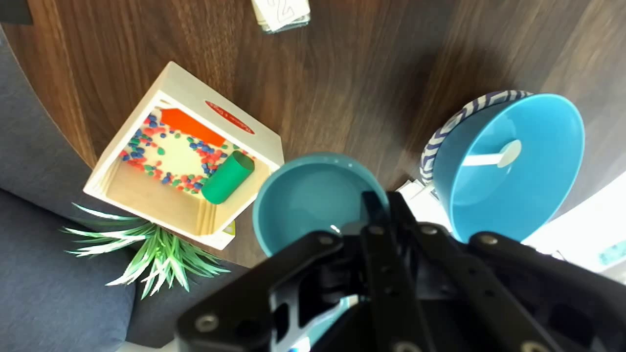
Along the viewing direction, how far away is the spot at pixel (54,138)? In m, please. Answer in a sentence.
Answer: The camera sees the spot at pixel (54,138) at a depth of 1.054 m.
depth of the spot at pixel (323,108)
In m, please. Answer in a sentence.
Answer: The distance from the camera to the spot at pixel (323,108) comes out to 0.384 m.
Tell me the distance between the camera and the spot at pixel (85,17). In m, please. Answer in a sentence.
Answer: The depth of the spot at pixel (85,17) is 0.296 m.
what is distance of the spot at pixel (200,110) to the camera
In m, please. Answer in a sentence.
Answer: In camera coordinates, the spot at pixel (200,110) has a depth of 0.306 m.
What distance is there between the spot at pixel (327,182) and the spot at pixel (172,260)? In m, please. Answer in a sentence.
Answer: The direct distance between the spot at pixel (327,182) and the spot at pixel (172,260) works out to 1.071 m.
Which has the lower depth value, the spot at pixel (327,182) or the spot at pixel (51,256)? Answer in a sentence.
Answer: Depth-wise, of the spot at pixel (327,182) and the spot at pixel (51,256), the nearer is the spot at pixel (327,182).
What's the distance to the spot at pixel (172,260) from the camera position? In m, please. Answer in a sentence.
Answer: Seen from the camera, the spot at pixel (172,260) lies at a depth of 1.128 m.
